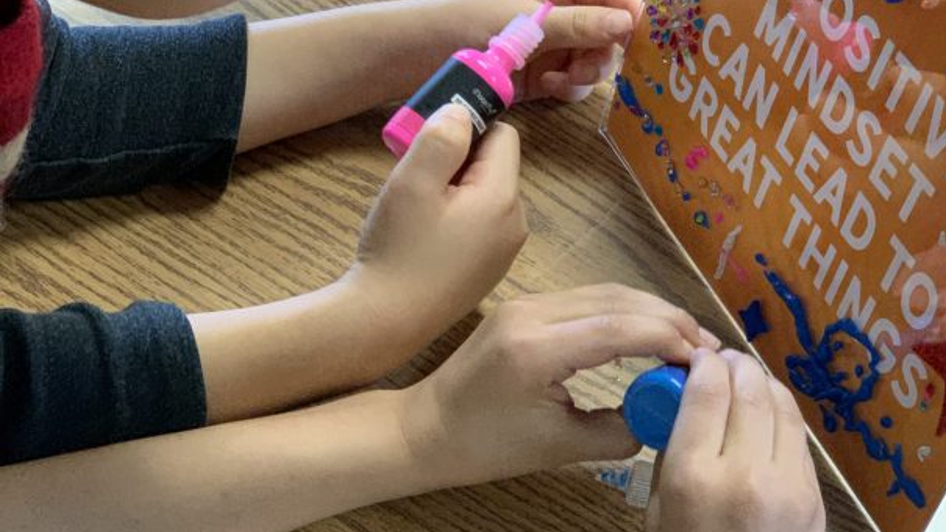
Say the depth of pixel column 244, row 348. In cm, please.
82.3 cm
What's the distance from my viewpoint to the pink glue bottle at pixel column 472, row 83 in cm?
85.7 cm
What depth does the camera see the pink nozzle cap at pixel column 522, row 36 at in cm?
87.7 cm
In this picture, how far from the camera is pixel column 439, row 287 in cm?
84.9 cm
